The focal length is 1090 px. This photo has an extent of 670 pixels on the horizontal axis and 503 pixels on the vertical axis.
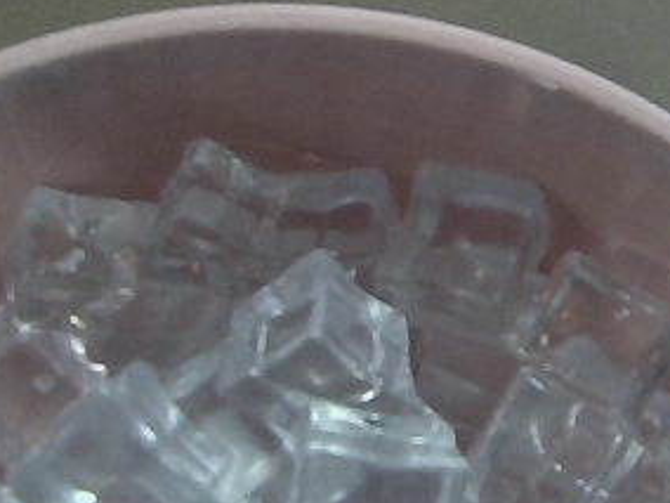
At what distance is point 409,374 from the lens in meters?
0.182

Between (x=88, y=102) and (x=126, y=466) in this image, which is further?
(x=126, y=466)

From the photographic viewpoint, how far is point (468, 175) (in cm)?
18.3

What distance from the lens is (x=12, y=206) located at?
0.602ft

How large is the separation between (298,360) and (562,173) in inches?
2.04

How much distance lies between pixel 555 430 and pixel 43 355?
87 millimetres

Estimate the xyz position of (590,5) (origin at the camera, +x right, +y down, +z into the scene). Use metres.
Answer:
(0.057, -0.054, 0.236)

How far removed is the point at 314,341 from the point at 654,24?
0.371 ft

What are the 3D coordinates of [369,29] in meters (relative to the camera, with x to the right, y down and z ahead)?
(0.004, -0.028, 0.138)

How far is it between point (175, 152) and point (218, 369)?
37 millimetres

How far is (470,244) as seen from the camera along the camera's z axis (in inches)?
7.29

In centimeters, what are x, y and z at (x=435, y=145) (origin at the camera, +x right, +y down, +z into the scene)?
(1.6, -1.7, 17.6)

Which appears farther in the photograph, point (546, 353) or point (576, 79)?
point (546, 353)

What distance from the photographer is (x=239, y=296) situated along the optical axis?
188mm

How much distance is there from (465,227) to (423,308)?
0.015m

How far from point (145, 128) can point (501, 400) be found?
73 mm

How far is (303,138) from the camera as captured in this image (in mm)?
182

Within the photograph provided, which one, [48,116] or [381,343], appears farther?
[381,343]

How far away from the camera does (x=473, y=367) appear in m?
0.184

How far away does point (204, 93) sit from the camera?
16.2cm

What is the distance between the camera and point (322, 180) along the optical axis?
0.618 ft
